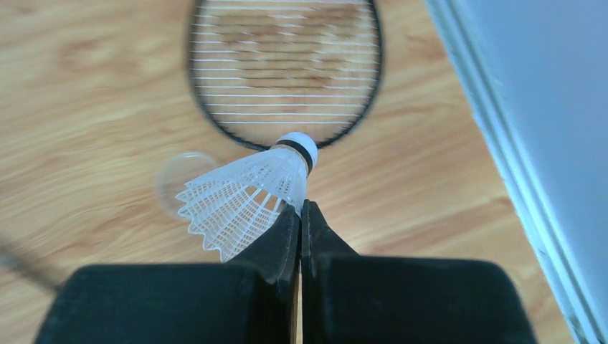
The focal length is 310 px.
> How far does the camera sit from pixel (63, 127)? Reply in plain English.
The distance between the lens and pixel (63, 127) is 305 mm.
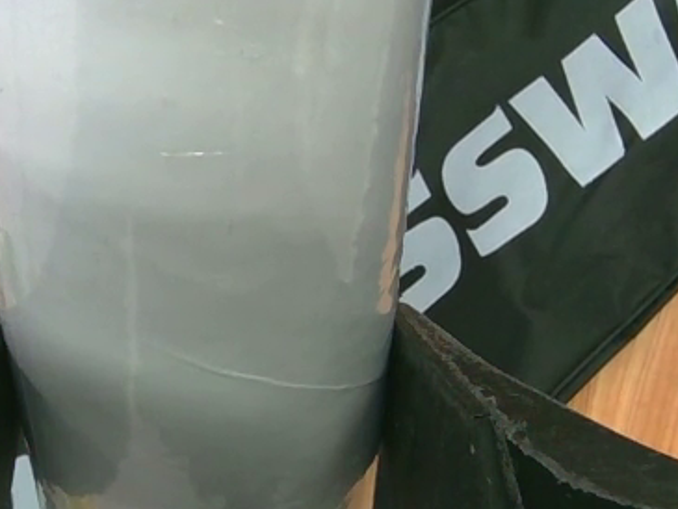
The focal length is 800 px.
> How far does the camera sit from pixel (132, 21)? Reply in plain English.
The distance between the lens and pixel (132, 21) is 78 mm.
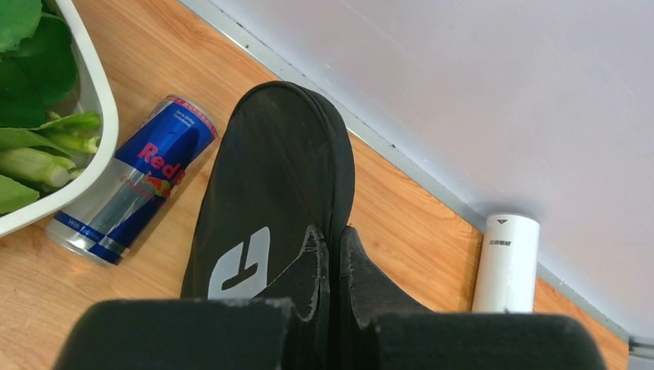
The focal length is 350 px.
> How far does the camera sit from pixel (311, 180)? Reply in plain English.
The distance between the lens and pixel (311, 180) is 150 mm.
